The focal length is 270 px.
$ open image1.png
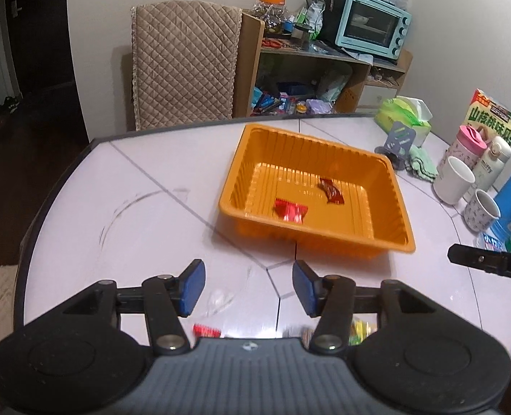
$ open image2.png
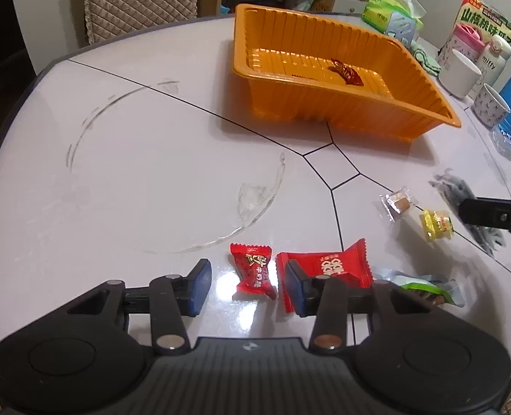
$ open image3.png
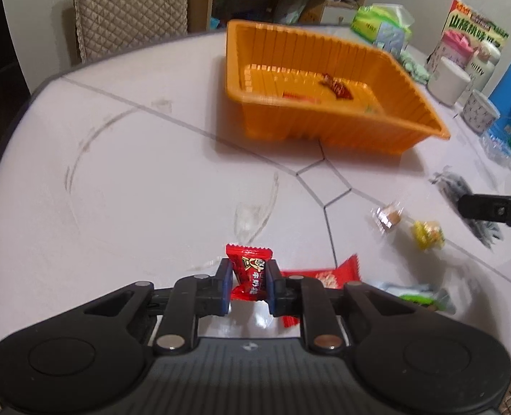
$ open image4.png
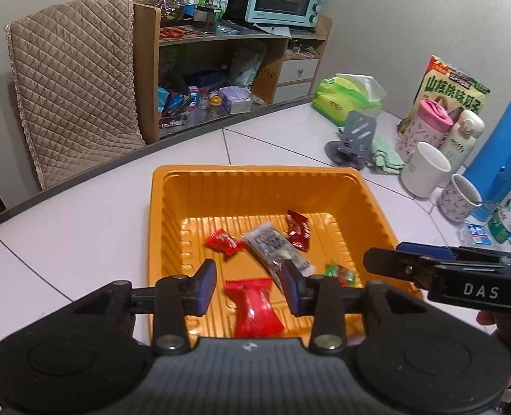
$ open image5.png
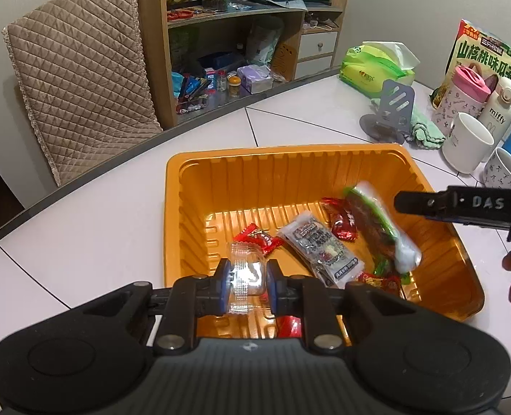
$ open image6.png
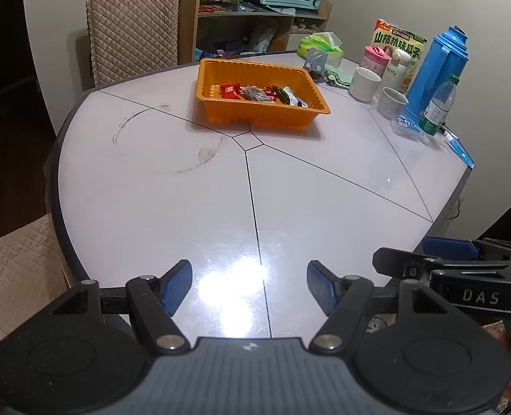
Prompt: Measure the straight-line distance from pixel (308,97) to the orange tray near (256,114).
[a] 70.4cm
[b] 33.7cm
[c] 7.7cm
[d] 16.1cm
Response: [d] 16.1cm

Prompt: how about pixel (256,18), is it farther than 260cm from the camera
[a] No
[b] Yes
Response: [a] No

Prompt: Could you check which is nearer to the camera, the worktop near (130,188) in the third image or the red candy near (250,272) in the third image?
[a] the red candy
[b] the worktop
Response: [a] the red candy

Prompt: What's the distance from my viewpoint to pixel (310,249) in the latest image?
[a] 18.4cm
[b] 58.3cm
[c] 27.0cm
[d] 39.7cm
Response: [d] 39.7cm

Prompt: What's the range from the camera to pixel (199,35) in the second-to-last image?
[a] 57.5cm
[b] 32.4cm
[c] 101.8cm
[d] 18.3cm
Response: [c] 101.8cm

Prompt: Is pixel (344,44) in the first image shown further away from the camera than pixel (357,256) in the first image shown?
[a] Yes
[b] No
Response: [a] Yes

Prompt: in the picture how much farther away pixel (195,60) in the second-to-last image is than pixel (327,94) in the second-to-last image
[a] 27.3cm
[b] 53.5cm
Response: [b] 53.5cm

